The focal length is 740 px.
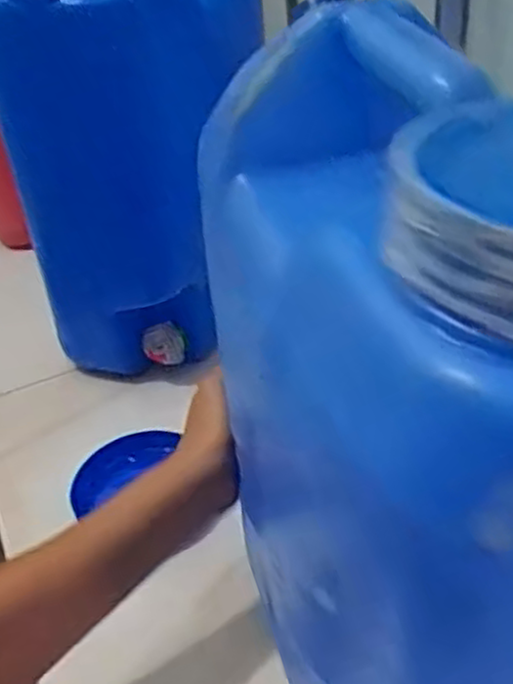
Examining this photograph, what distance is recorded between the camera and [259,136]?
368 millimetres

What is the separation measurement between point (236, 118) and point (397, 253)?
7.40 inches

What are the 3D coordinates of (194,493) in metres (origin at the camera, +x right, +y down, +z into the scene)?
(-0.040, 0.098, 0.483)

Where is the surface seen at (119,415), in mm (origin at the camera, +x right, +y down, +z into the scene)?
(-135, 73, 740)

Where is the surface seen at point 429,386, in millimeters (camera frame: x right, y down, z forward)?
(49, 13, 208)

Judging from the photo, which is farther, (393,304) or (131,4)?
(131,4)

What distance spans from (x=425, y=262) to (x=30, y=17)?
0.51 m

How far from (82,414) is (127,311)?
0.365ft

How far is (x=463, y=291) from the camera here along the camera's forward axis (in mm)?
192

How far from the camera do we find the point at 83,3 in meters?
0.56

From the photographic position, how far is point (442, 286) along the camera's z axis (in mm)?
197

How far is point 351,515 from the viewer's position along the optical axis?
0.29 meters

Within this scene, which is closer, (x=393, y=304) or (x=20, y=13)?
(x=393, y=304)

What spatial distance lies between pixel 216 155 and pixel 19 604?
0.27 metres

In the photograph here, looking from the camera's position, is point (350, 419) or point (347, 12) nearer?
point (350, 419)

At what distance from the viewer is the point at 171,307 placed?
0.74 meters

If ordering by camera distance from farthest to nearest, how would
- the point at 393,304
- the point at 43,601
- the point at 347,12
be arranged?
the point at 43,601 > the point at 347,12 > the point at 393,304

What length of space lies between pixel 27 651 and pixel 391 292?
1.056 feet

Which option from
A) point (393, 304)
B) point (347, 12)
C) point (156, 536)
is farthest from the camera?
point (156, 536)

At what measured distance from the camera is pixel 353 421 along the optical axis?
0.26m

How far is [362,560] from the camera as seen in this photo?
11.57 inches

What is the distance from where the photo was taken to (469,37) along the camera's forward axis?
845 millimetres

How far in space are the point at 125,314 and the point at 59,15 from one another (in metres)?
0.29
